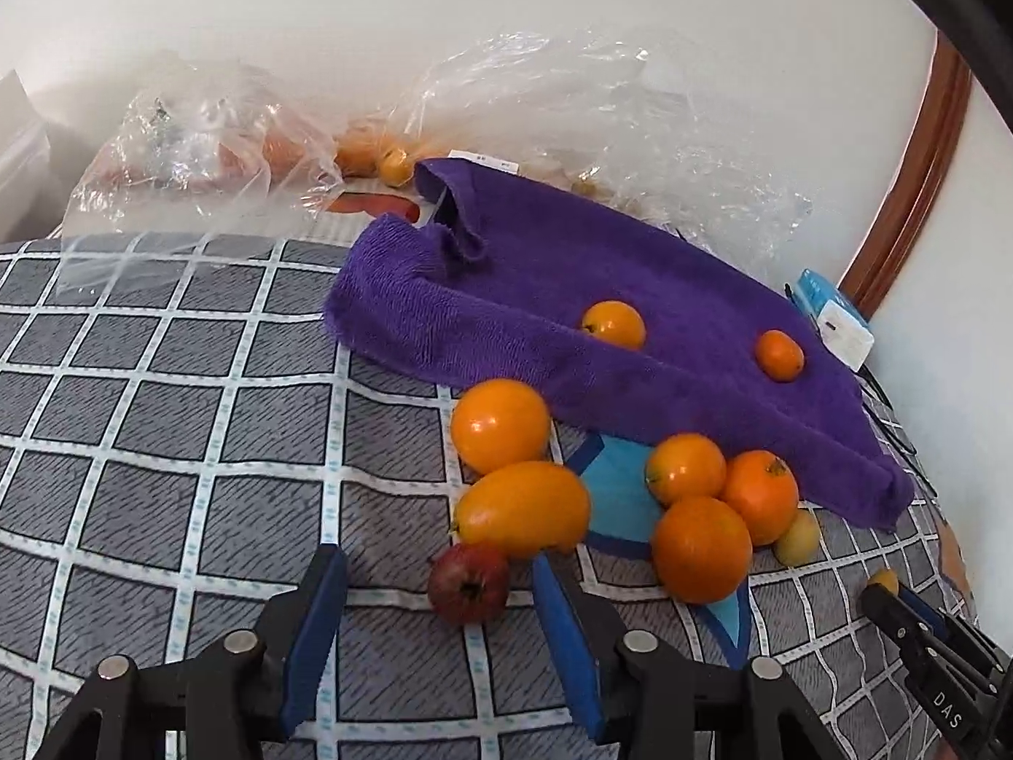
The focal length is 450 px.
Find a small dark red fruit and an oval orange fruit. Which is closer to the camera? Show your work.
Small dark red fruit: pixel (468, 581), depth ≈ 11.2 cm
Oval orange fruit: pixel (760, 489), depth ≈ 14.7 cm
Depths: 11.2 < 14.7
Closer: small dark red fruit
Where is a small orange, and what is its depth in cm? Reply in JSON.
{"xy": [699, 541], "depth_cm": 12.9}
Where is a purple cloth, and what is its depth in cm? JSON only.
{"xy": [412, 311], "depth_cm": 16.0}
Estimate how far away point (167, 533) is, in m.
0.114
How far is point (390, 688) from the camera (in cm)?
10.3
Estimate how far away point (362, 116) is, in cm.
31.8
